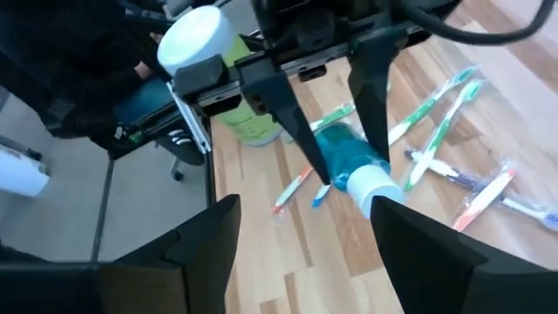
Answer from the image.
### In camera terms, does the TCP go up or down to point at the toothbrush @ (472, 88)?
up

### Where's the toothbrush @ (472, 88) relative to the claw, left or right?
right

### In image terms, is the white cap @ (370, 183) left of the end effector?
no

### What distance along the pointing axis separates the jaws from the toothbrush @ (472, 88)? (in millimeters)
294

